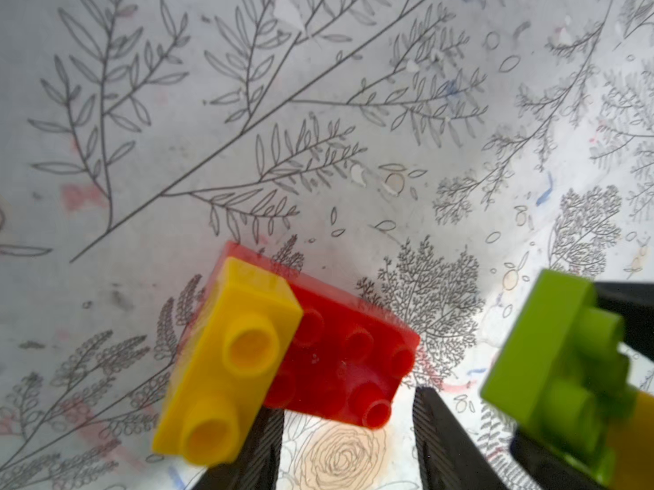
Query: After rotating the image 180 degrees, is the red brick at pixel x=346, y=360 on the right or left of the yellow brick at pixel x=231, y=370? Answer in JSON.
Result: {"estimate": "left"}
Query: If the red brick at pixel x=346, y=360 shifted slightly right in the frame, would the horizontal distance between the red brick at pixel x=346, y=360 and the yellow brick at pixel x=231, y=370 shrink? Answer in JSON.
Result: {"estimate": "no"}
